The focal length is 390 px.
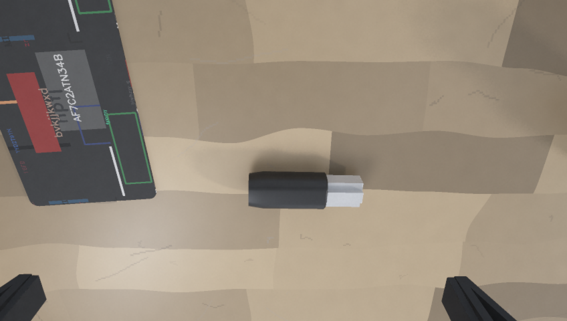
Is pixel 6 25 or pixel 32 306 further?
pixel 6 25

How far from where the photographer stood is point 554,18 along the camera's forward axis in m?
0.14

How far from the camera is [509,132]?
16.4cm

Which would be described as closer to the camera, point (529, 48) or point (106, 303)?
point (529, 48)

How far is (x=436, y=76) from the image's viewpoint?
0.15m

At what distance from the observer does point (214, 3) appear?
0.445 ft

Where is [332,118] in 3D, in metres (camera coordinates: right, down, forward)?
(0.020, -0.017, 0.157)

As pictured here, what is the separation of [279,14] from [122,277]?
14.3 centimetres

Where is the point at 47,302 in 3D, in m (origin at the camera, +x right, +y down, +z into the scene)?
(-0.118, 0.071, 0.196)

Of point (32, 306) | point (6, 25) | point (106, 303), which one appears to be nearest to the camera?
point (32, 306)

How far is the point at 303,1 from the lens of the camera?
137 mm

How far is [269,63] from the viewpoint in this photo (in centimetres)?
14.6

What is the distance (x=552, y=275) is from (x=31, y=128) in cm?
25.4

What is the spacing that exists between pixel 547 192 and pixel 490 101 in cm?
5.8

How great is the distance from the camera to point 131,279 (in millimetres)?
191

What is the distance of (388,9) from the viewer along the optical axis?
13.9 centimetres

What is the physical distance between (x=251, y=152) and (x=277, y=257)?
0.06m
